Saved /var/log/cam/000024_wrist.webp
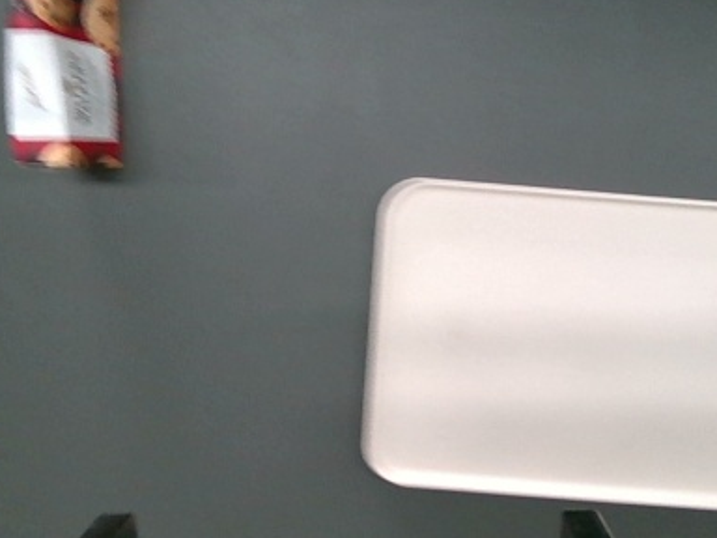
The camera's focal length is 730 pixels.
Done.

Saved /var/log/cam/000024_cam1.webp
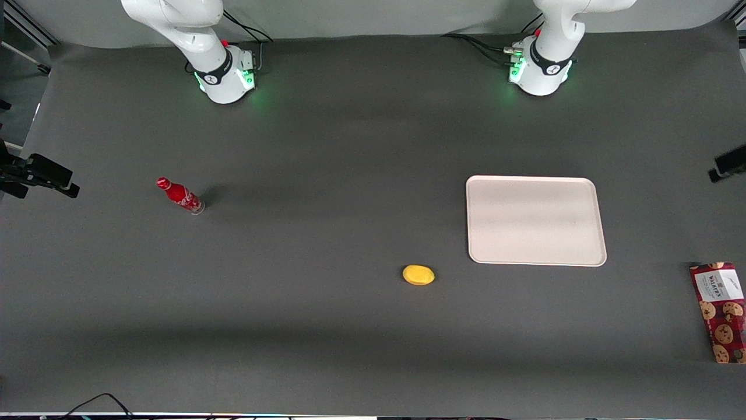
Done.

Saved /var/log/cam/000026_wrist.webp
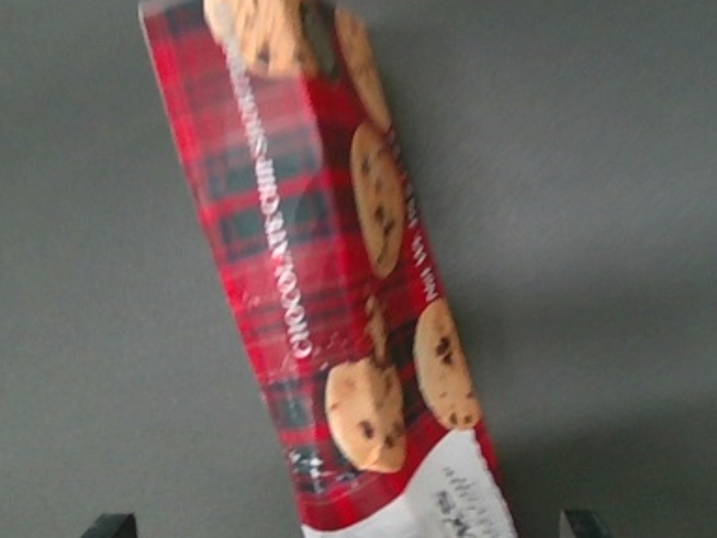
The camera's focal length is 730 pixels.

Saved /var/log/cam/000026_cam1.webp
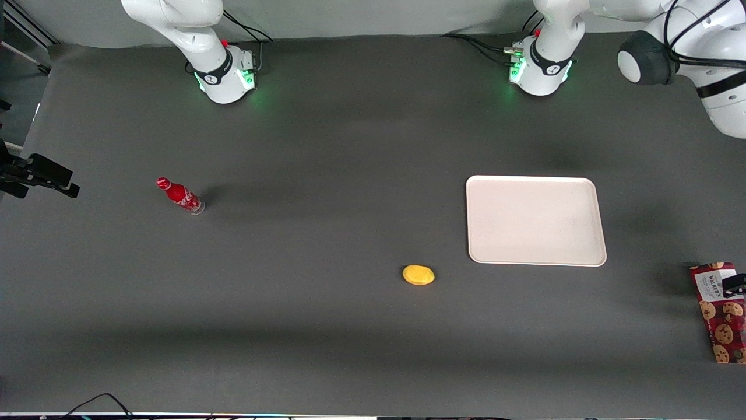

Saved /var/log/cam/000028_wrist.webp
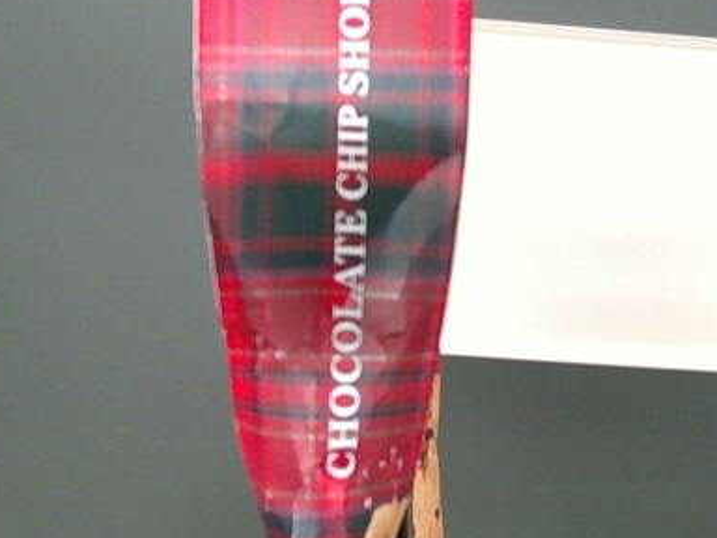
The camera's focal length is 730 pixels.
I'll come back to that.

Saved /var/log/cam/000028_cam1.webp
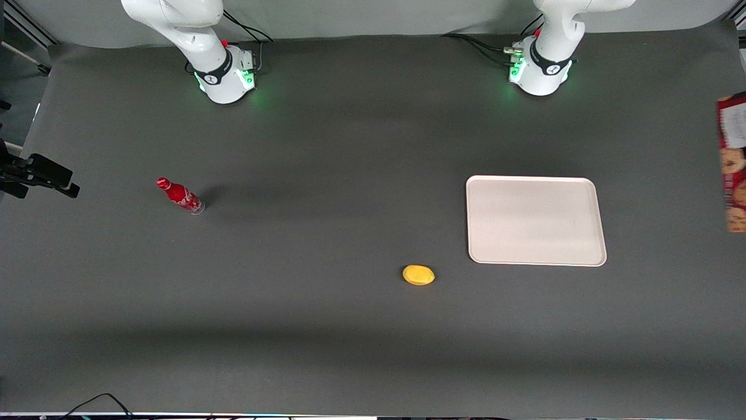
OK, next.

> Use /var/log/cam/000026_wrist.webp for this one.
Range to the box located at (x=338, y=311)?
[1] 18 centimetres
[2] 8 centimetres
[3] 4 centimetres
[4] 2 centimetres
1
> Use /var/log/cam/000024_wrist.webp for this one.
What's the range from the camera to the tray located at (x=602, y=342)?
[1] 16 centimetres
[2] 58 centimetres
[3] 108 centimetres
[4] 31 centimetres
2
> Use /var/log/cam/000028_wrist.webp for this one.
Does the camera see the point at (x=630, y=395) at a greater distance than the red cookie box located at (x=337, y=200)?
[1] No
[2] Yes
2
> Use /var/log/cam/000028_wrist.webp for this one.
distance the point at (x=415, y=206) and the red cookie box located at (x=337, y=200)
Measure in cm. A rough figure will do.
1 centimetre
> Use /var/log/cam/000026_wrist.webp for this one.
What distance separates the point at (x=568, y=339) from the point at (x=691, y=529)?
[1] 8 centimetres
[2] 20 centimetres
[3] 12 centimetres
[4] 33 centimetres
1
